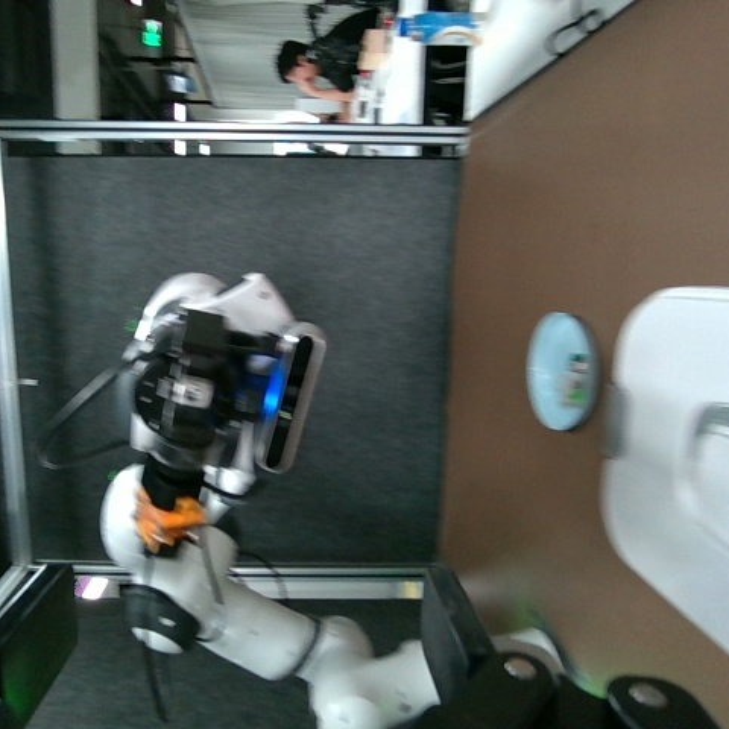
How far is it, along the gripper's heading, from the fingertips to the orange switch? For the fingertips to be even with the orange switch, the arm must advance 14.8 in.
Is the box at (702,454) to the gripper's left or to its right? With the gripper as reference, the box sits to the right.
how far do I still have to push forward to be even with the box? Depth-wise, along the approach, the box lies in front of the fingers by 9.4 in.
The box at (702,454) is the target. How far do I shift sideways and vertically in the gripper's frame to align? The alignment correction needed for the box at (702,454) in the gripper's own frame is 11.8 in right and 1.2 in down.
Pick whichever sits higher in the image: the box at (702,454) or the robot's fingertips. In the image, the box at (702,454) appears higher than the robot's fingertips.
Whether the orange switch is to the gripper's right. No.
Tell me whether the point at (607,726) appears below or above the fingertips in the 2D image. In the 2D image, the point at (607,726) is below the fingertips.
